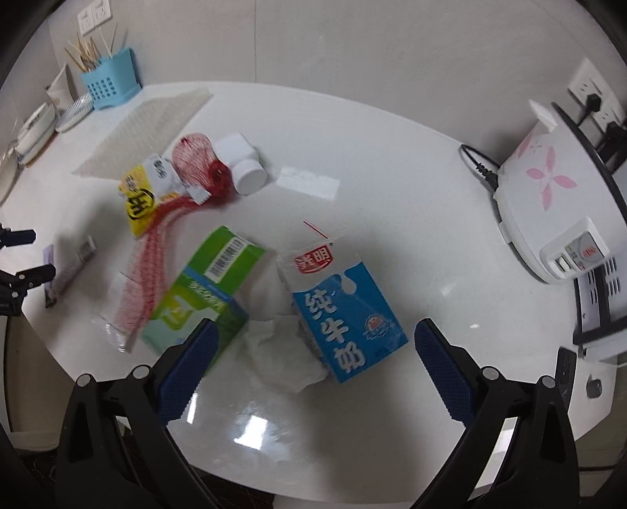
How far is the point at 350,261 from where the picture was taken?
It's 7.5 inches away.
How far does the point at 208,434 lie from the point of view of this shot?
Depth: 6.0 inches.
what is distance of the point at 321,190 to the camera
10.5 inches.
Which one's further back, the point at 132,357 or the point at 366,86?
The point at 366,86 is more distant.
